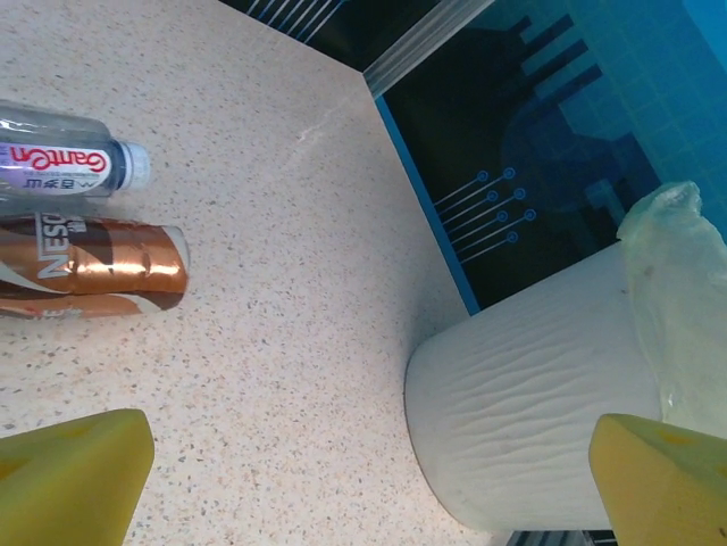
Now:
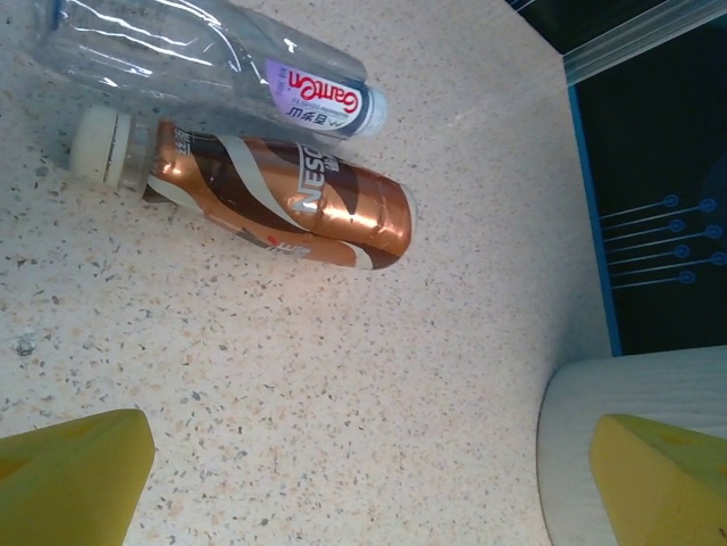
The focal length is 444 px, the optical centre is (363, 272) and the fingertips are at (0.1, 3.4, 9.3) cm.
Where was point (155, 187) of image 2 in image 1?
out of view
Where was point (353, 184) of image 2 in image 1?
[105, 239]
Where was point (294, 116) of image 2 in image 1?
[35, 187]
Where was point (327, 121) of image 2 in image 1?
[76, 184]
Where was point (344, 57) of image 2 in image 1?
[78, 121]
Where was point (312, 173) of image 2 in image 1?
[53, 239]
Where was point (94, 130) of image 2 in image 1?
out of view
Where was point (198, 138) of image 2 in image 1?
out of view
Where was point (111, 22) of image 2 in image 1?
out of view
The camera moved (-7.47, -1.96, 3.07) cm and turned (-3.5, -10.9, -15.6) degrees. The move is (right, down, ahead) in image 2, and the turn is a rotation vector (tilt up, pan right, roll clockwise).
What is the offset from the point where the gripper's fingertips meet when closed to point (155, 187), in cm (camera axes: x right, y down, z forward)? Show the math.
Same point in image 1: out of view, so can't triangulate
Estimated depth ≈ 18.5 cm
Right of the camera = (x − centre x) × depth ÷ focal length = (155 − 363) × 18.5 ÷ 444 = -8.7 cm
Down from the camera = (y − centre y) × depth ÷ focal length = (187 − 272) × 18.5 ÷ 444 = -3.5 cm
Offset = (right, down, depth) − fingertips = (-8.7, -3.5, 18.5) − (0.1, 3.4, 9.3) = (-8.8, -6.9, 9.2) cm
Is that point where the fingertips would close? no
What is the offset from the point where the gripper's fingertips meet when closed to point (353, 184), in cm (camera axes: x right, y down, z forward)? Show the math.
Same point in image 1: (105, 239)
Lens distortion: small
Without the rotation = (105, 239) rotated by (3.5, 10.9, 15.6) degrees = (225, 163)
Parallax in x = 225 − 353 = -128 px
Pixels from centre = 225 − 363 = -138 px
Depth = (focal length × move right − pixels from centre × move ahead) ÷ parallax = (444 × (-7.47) − (-138) × 3.07) ÷ (-128) = (-3316.68 − (-423.66)) ÷ (-128) = -2893.02 ÷ (-128) = 22.6 cm
Right of the camera = (x − centre x) × depth ÷ focal length = (353 − 363) × 22.6 ÷ 444 = -0.5 cm
Down from the camera = (y − centre y) × depth ÷ focal length = (184 − 272) × 22.6 ÷ 444 = -4.5 cm
Offset = (right, down, depth) − fingertips = (-0.5, -4.5, 22.6) − (0.1, 3.4, 9.3) = (-0.6, -7.9, 13.3) cm
Is that point where the fingertips would close? no
